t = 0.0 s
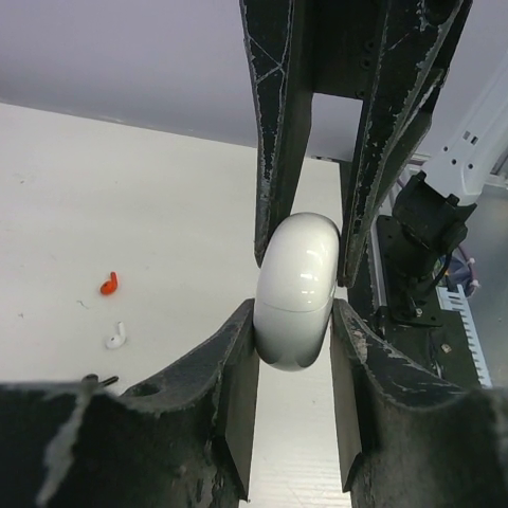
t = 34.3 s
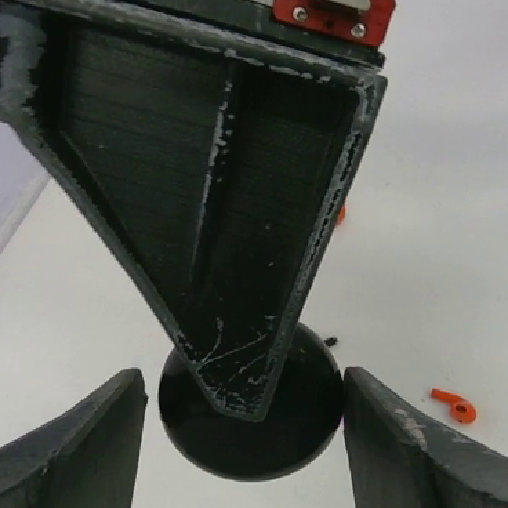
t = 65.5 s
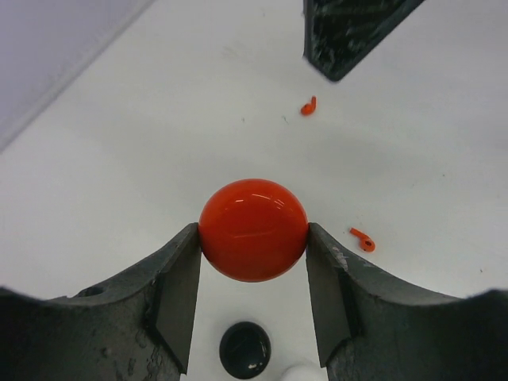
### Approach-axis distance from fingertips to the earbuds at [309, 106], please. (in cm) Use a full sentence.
Counting only the direction the gripper points, the earbuds at [309, 106] are ahead of the jaw tips by 26.3 centimeters.

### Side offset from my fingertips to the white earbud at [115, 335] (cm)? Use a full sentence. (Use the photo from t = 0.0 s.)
Seen from the wrist camera, the white earbud at [115, 335] is offset from the fingertips by 19.0 centimeters left.

